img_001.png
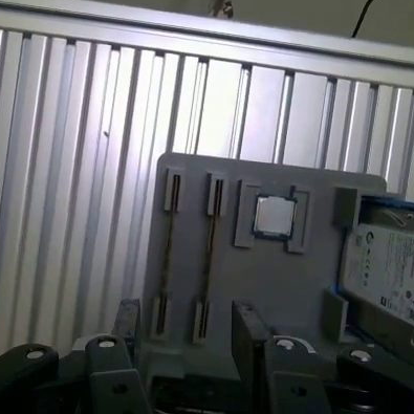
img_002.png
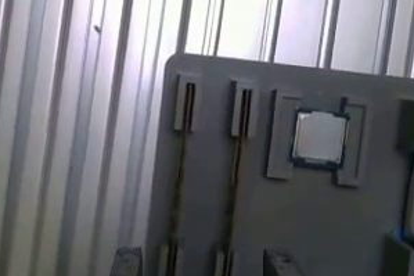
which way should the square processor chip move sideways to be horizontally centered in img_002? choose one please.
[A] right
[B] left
[B]
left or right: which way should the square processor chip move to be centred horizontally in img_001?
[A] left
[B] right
[A]
